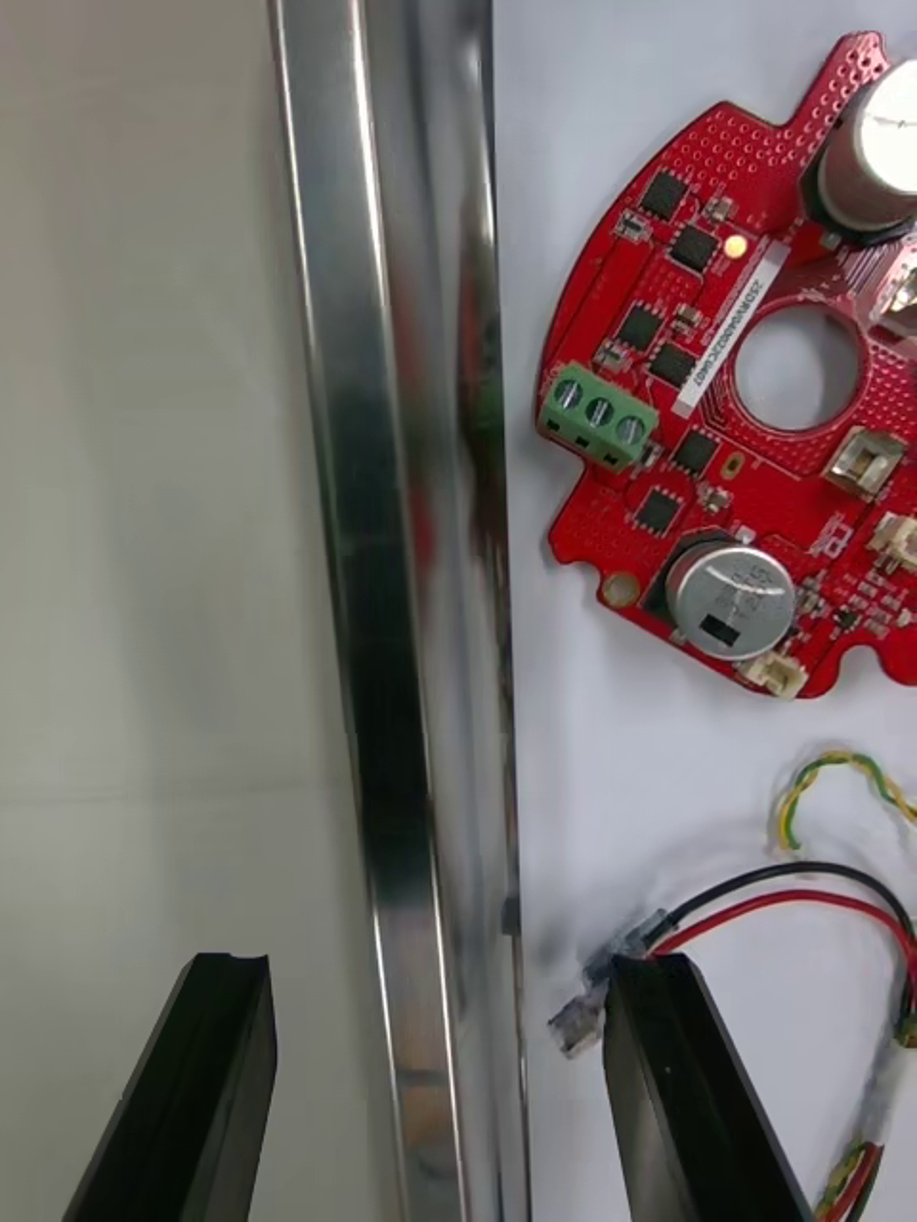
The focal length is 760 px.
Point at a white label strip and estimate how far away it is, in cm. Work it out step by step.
Location: (774, 256)
Edges: (680, 415), (782, 243)
Apparent size = sqrt((782 - 680)**2 + (415 - 243)**2) = 200 px
Physical size ~ 2.8 cm
Depth = focal length * physical size / apparent size = 760 * 2.8 / 200 = 10.6 cm
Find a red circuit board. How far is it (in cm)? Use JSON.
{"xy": [746, 180], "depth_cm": 10.9}
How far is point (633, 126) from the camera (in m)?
0.11
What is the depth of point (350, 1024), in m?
0.15
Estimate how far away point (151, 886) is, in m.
0.14
